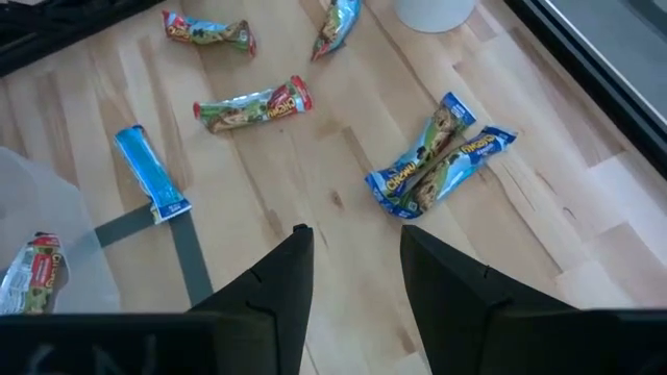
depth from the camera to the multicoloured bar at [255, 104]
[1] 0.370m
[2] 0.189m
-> 1
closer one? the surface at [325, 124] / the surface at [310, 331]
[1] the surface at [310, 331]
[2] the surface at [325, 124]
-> 1
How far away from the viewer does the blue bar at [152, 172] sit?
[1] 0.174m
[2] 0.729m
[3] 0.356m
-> 3
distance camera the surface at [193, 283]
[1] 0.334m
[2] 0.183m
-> 1
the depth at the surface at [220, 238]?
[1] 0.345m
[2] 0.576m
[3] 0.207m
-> 1
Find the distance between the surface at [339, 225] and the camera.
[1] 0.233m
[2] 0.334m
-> 2
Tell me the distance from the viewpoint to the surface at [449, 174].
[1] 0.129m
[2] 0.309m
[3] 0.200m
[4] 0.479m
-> 2
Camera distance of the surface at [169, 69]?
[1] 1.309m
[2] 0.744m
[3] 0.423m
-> 3
